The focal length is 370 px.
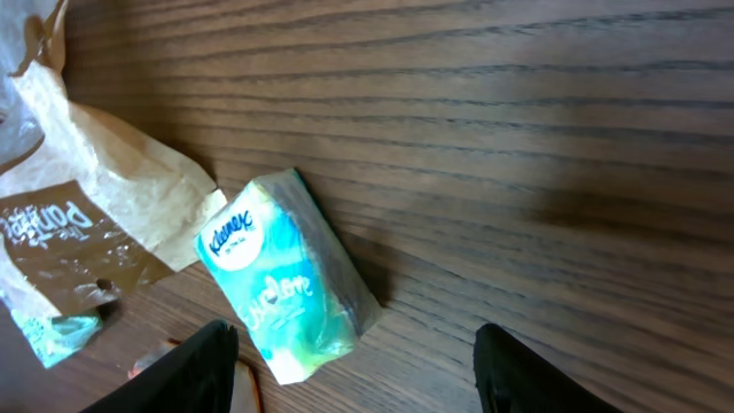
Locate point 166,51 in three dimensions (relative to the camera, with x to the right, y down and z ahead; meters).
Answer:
(-0.092, -0.072, 0.173)

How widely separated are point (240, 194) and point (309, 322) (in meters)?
0.055

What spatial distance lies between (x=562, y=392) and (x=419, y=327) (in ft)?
0.291

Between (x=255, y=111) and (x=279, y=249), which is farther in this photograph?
(x=255, y=111)

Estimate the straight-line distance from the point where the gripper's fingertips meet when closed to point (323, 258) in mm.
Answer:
48

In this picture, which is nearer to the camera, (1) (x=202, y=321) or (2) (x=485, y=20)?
(2) (x=485, y=20)

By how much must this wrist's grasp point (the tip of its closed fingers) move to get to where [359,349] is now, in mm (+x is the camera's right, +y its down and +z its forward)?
(-2, 30, 71)

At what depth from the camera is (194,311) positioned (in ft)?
0.700

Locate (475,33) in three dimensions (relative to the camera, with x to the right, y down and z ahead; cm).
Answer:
(3.4, -5.3, 11.4)

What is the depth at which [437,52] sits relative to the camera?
0.395 ft

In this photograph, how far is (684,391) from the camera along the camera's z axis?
11.3 cm

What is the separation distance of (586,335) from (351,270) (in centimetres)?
8.5

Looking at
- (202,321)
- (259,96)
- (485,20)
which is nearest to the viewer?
(485,20)

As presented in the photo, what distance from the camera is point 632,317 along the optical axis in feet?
0.375

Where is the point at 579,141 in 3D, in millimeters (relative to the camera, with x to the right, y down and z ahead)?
(64, -19, 109)

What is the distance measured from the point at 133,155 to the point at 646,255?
0.615 ft

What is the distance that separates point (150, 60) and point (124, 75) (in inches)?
0.91

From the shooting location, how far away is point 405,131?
0.432 feet

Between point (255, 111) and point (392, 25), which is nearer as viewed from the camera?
point (392, 25)

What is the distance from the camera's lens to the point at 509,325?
13.2 centimetres

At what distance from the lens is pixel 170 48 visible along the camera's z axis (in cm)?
17.2

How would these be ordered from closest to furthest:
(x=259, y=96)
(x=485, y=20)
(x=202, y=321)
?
(x=485, y=20) < (x=259, y=96) < (x=202, y=321)

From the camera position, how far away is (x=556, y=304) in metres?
0.123

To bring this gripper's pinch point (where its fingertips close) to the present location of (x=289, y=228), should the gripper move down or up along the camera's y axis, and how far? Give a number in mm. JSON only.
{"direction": "up", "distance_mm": 26}

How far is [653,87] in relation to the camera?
0.323 feet

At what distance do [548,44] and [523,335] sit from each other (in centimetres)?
9.6

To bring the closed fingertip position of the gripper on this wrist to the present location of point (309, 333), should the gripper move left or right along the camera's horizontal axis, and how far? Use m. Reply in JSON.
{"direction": "left", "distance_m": 0.020}
